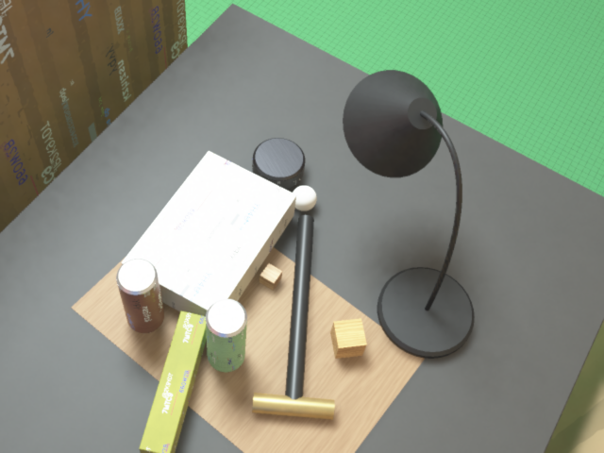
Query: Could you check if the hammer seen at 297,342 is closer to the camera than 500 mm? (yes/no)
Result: no
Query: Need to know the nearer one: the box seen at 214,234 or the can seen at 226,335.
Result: can
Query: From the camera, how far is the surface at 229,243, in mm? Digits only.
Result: 1107
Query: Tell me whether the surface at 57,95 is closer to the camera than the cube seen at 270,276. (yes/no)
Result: no
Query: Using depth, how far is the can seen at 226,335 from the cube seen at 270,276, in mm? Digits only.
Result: 186
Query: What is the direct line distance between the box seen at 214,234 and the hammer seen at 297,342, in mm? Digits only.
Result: 197
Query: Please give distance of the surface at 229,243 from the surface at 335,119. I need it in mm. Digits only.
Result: 342
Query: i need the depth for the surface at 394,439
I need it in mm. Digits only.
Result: 1043
